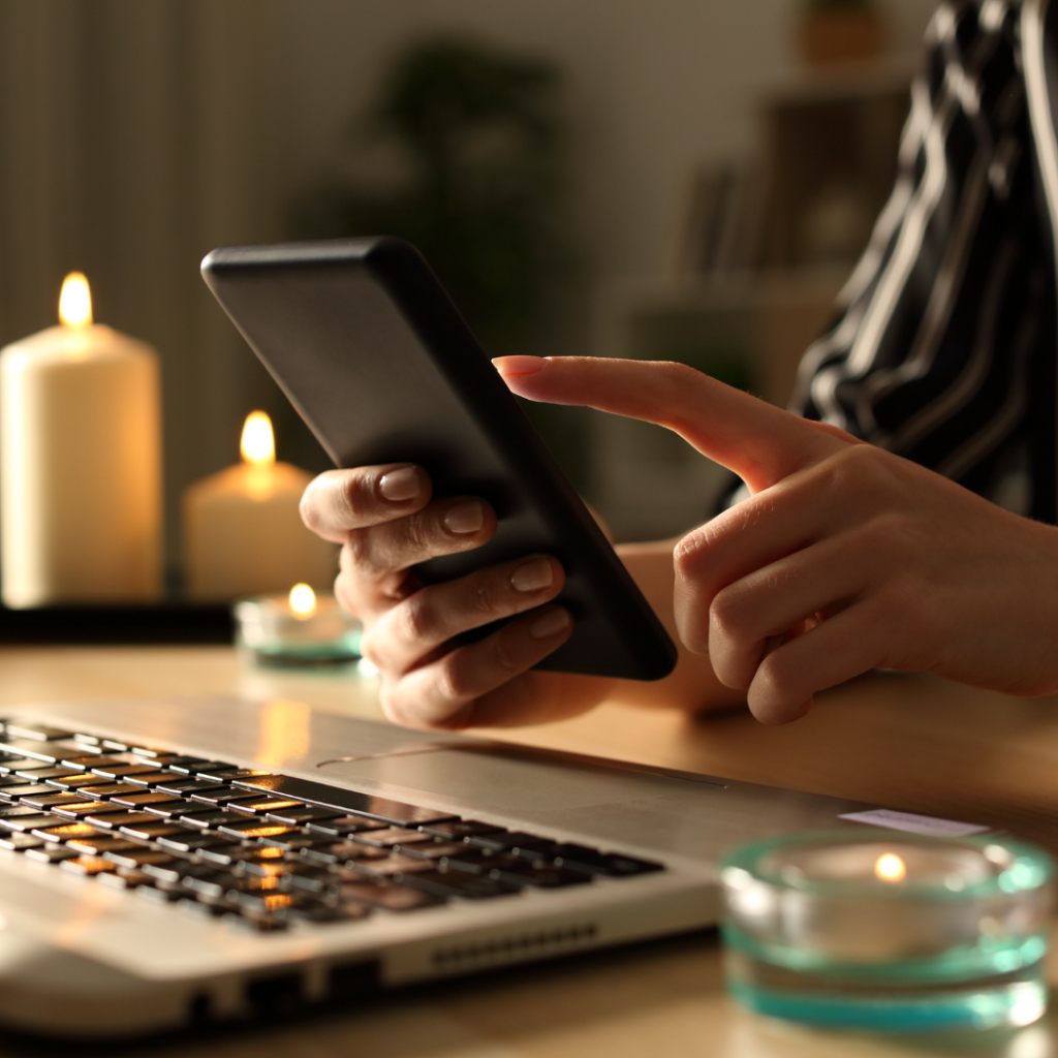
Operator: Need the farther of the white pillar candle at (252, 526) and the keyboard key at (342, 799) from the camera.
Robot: The white pillar candle.
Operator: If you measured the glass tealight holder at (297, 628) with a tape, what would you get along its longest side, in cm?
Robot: 5.9 cm.
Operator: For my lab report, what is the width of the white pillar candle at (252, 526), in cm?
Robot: 8.1 cm.
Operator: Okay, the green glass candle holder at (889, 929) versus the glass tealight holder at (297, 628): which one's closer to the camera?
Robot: The green glass candle holder.
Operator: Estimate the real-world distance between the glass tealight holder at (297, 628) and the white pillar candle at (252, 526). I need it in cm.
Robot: 15.7 cm.
